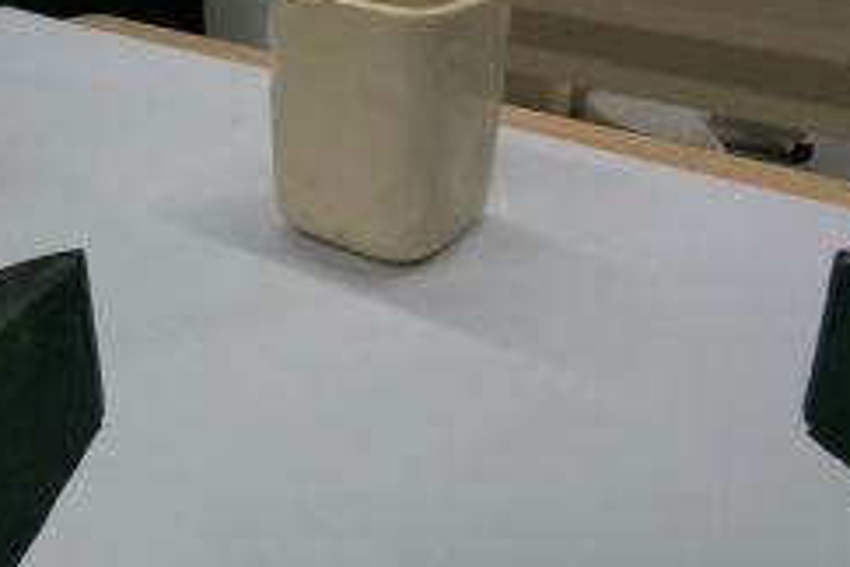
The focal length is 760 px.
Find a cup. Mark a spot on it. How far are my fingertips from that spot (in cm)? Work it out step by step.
Where the fingertips would meet: pixel (443, 274), depth ≈ 11.2 cm
Cup: pixel (386, 29), depth ≈ 26.6 cm
Forward = object depth − fingertip depth = 26.6 − 11.2 = 15.4 cm
Right of the fingertips ≈ -0.8 cm
Down from the fingertips ≈ -7.7 cm
Straight-line distance = √(forward² + right² + down²) = √(15.4² + (-0.8)² + (-7.7)²) = 17.2 cm
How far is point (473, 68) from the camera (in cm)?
29.2
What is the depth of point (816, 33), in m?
1.250
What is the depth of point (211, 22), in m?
1.901
